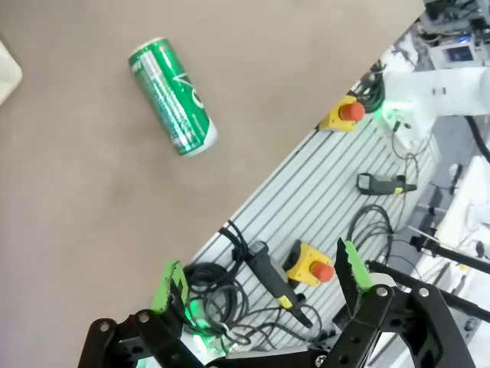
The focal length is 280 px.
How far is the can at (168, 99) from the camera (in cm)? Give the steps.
Physical size ~ 4.9 cm
Endpoints: (153, 108), (193, 86)
Apparent size = sqrt((193 - 153)**2 + (108 - 86)**2) = 46 px
Depth = focal length * physical size / apparent size = 280 * 4.9 / 46 = 29.8 cm
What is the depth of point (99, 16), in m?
0.262
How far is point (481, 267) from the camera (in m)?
0.533
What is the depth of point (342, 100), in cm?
52.3
